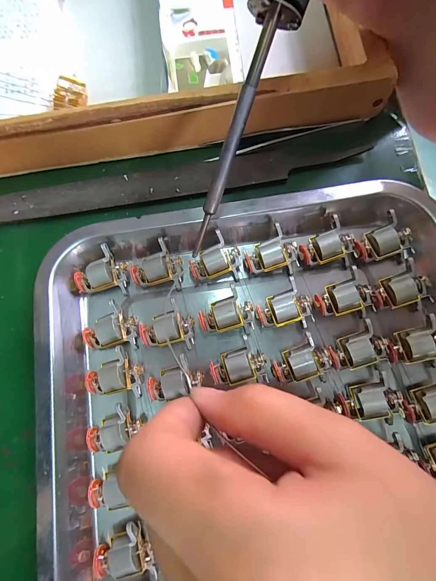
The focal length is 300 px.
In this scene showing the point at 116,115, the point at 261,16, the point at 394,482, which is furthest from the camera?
the point at 116,115

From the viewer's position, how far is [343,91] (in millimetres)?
200

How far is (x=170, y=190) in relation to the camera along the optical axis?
21.2cm

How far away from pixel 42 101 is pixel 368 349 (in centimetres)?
27.1

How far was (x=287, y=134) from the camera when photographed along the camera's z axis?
0.219m

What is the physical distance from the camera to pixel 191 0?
0.846 feet

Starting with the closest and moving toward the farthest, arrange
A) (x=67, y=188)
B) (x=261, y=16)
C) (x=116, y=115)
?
(x=261, y=16), (x=116, y=115), (x=67, y=188)

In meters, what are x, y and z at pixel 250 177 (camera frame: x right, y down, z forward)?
(0.022, -0.079, 0.215)

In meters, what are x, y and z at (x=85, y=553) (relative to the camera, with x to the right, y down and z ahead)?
(-0.076, 0.151, 0.163)

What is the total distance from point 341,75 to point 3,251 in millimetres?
256

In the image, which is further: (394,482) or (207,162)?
(207,162)

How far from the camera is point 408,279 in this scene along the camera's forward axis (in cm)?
18.4

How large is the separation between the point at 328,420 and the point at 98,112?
0.212 m

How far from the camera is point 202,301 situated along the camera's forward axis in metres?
0.201

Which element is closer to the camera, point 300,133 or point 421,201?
point 421,201

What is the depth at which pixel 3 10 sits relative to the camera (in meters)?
0.227

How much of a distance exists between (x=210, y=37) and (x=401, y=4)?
0.137 meters

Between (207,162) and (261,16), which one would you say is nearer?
(261,16)

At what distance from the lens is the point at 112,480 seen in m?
0.159

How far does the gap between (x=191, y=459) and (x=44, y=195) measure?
0.214 meters

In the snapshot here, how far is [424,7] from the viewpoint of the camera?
0.172m

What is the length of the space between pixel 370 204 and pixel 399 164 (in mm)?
51

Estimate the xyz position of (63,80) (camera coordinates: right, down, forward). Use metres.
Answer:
(-0.118, -0.159, 0.229)
